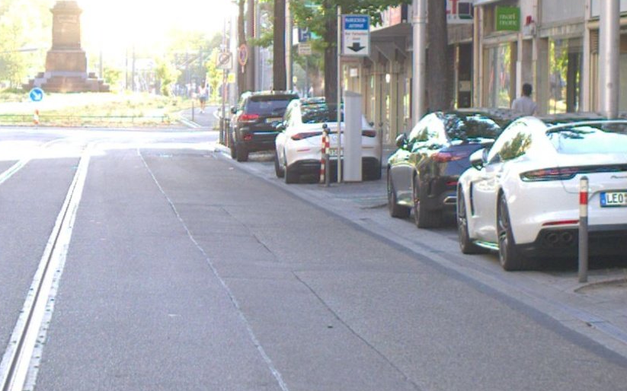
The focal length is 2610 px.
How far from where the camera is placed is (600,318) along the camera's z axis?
18724mm

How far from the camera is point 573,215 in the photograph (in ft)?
74.8

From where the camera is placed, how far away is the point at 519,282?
22.1 m

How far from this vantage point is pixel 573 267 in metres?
23.9

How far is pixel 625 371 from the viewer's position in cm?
1529

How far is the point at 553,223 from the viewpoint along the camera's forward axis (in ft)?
75.3

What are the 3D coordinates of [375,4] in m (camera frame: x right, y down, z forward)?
(1.31, -3.96, 54.65)

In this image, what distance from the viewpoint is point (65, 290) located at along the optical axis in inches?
799

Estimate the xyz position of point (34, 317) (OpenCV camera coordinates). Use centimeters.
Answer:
(-187, 81, 1747)

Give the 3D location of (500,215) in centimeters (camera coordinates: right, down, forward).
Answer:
(185, 20, 2598)

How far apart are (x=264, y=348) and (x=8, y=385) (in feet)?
7.91

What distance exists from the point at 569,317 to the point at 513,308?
71 cm

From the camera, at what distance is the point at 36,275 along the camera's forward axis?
2121 centimetres

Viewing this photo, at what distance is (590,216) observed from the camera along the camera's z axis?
22764mm
